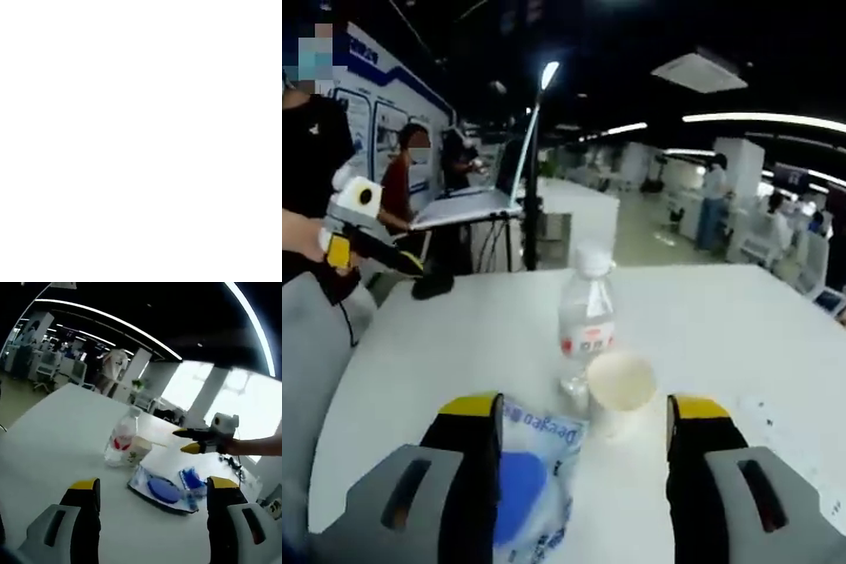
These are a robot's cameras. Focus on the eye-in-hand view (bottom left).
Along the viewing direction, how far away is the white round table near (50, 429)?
about 32.1 cm
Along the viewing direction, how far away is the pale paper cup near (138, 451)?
about 35.5 cm
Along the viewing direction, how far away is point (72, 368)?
about 201.9 cm
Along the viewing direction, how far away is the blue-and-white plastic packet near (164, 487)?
about 32.8 cm
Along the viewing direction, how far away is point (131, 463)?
about 37.1 cm
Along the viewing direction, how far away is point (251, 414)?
about 180.0 cm
